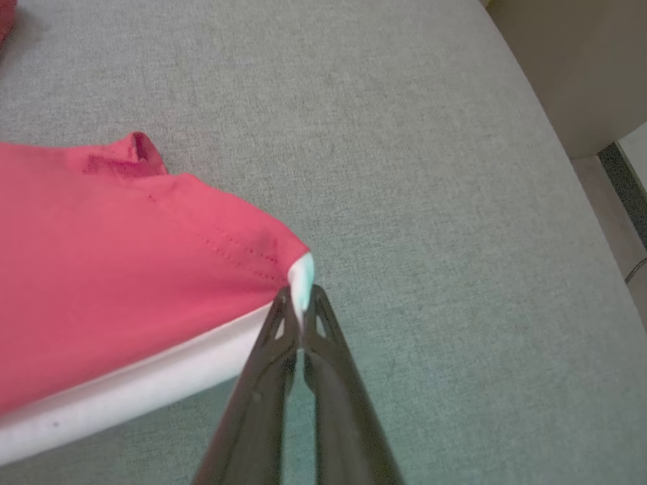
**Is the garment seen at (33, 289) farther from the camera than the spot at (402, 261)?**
no

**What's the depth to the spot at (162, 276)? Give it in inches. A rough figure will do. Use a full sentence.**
From the viewpoint of this photo, the spot at (162, 276) is 6 in away.

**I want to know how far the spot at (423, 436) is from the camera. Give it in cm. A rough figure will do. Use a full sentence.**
From where the picture was taken, the spot at (423, 436) is about 16 cm away.

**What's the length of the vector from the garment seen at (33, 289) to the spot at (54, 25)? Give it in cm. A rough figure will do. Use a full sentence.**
Taking depth into account, the garment seen at (33, 289) and the spot at (54, 25) are 18 cm apart.

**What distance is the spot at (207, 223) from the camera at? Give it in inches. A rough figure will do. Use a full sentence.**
From the lens, the spot at (207, 223) is about 6 in away.

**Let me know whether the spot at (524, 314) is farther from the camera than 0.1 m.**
yes

